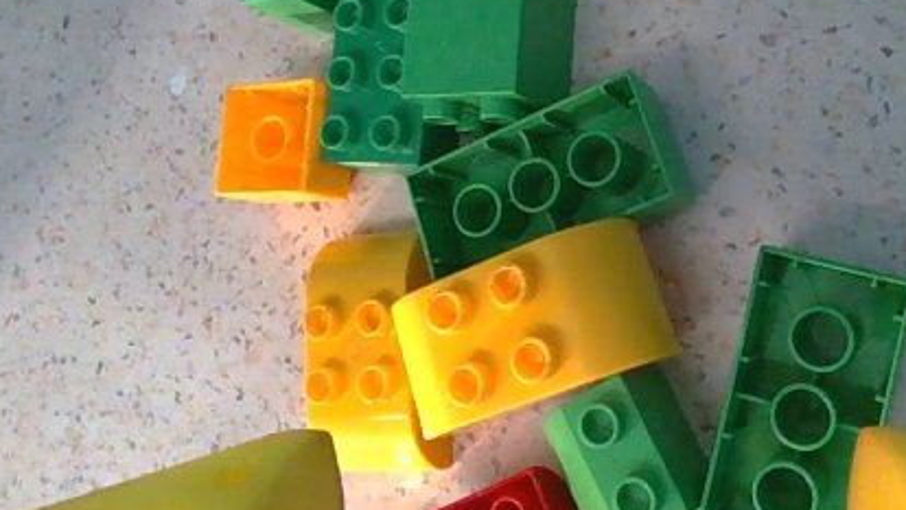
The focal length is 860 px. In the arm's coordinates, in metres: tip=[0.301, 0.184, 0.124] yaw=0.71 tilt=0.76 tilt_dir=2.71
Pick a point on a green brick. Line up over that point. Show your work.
Green brick: at (624, 441)
Where the gripper would land: (757, 411)
Offset right in the picture ≈ -0.026 m
Offset up in the picture ≈ -0.006 m
Picture right, in the arm's axes = (cos(yaw), sin(yaw)) = (cos(0.71), sin(0.71)) = (0.758, 0.652)
Picture up, in the arm's axes = (-sin(yaw), cos(yaw)) = (-0.652, 0.758)
Move = offset right · picture right + offset up · picture up = -0.026 · (0.758, 0.652) + (-0.006) · (-0.652, 0.758) = (-0.016, -0.021) m
Goal = tip + move = (0.301, 0.184) + (-0.016, -0.021) = (0.285, 0.163) m
Length of the move = √((-0.016)² + (-0.021)²) = 0.026 m
Lined up before the move (within 0.02 m)? 0.026 ≥ 0.02, so no
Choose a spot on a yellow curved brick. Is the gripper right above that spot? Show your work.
Yellow curved brick: at (556, 316)
Where the gripper would land: (757, 411)
Offset right in the picture ≈ -0.037 m
Offset up in the picture ≈ 0.020 m
Picture right, in the arm's axes = (cos(yaw), sin(yaw)) = (cos(0.71), sin(0.71)) = (0.758, 0.652)
Picture up, in the arm's axes = (-sin(yaw), cos(yaw)) = (-0.652, 0.758)
Move = offset right · picture right + offset up · picture up = -0.037 · (0.758, 0.652) + 0.020 · (-0.652, 0.758) = (-0.041, -0.009) m
Goal = tip + move = (0.301, 0.184) + (-0.041, -0.009) = (0.260, 0.175) m
Length of the move = √((-0.041)² + (-0.009)²) = 0.042 m
Lined up (within 0.02 m)? 0.042 ≥ 0.02, so no
